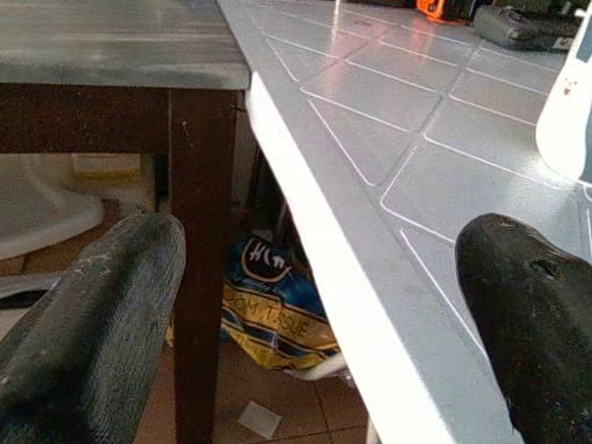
1. Depth to pixel (290,38), please. (Unit: metres) Answer in a sentence.
The depth of pixel (290,38) is 0.490 m.
2. 0.5 m — is pixel (402,238) closer than that to the camera? Return a boolean.
True
3. Need the closer of pixel (12,6) and pixel (463,438) to the camera. Answer in a sentence.
Looking at pixel (12,6) and pixel (463,438), the camera sits closer to pixel (463,438).
4. Estimate depth: pixel (531,74). (Unit: metres) Answer in a sentence.
The range from the camera to pixel (531,74) is 0.506 m.
